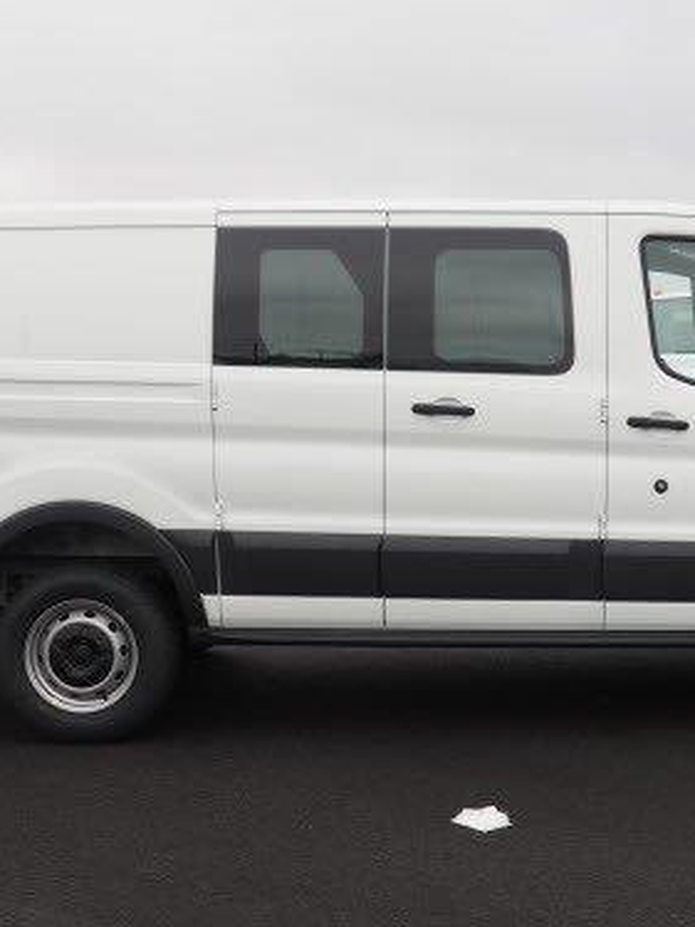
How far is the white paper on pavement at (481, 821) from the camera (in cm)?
505.5
